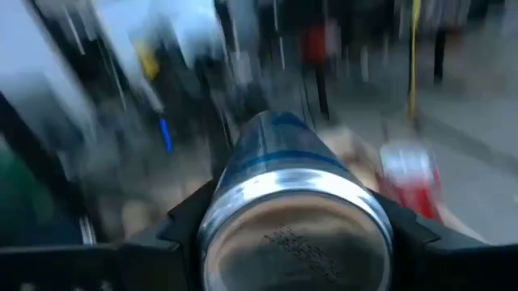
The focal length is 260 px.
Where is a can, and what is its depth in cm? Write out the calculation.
Location: (295, 231)
Opposite edges: (213, 200), (375, 200)
Size in pixels = 375 - 213 = 162 px
Physical size: about 4.2 cm
Depth = focal length * physical size / size in pixels = 260 * 4.2 / 162 = 6.7 cm
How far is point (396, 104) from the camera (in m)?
2.663
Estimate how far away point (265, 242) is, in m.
0.065
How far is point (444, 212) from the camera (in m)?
0.534
